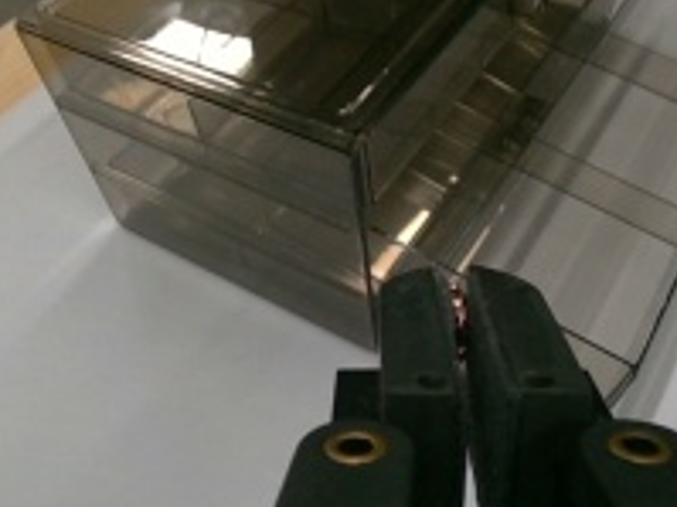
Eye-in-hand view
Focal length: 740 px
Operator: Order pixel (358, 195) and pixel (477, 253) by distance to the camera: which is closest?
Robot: pixel (358, 195)
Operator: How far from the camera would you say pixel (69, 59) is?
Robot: Looks like 10 in.
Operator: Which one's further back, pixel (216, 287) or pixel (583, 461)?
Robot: Pixel (216, 287) is the farther one.
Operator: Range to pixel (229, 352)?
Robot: It's about 11 in away.
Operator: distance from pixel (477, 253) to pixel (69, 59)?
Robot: I'd say 6 in.
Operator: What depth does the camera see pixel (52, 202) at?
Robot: About 13 in from the camera.
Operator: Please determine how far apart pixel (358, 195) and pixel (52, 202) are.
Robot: Close to 7 in.
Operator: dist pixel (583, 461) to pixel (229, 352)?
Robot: The distance is about 9 in.
